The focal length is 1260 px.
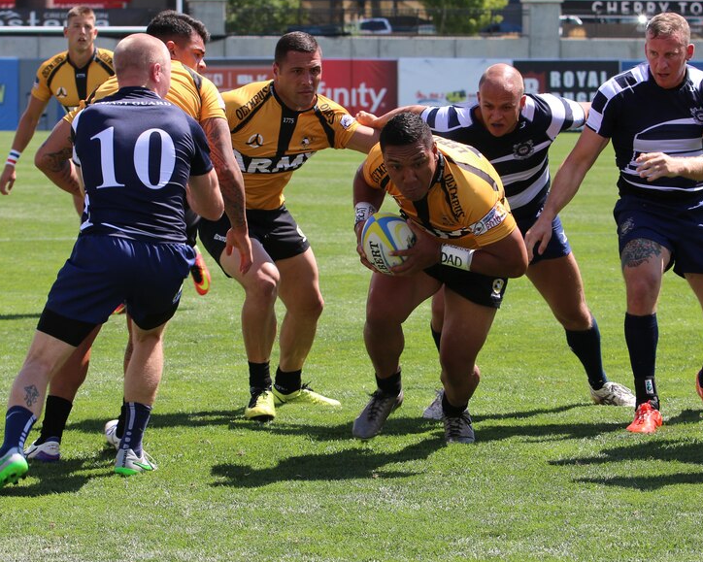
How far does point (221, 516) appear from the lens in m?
5.07

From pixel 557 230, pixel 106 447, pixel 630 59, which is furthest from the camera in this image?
pixel 630 59

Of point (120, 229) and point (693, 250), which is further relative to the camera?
point (693, 250)

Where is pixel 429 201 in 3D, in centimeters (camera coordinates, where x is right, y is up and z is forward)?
(38, 39, 621)

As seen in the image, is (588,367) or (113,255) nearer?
(113,255)

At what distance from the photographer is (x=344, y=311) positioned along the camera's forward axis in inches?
425

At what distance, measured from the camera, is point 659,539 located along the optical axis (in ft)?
15.5

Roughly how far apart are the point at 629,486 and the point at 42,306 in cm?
666

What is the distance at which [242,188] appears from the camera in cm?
623

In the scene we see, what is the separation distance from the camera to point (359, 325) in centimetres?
1013

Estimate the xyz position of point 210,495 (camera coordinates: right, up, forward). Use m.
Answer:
(-0.61, -0.92, 5.41)

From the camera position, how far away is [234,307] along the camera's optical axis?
11088 mm

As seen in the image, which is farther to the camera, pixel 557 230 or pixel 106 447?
pixel 557 230

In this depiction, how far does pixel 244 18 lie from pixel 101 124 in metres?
43.1

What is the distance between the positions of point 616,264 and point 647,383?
6.69m

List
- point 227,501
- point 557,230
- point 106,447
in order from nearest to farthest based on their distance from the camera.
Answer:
point 227,501, point 106,447, point 557,230

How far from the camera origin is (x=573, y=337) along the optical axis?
7.65 m

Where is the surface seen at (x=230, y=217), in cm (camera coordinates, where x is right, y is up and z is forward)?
(-60, 31, 629)

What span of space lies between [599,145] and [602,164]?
72.0ft

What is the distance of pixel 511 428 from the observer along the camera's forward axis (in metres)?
6.84

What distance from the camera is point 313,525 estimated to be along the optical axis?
494 centimetres

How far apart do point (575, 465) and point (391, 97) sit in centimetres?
3638

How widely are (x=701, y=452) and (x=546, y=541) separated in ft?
5.79
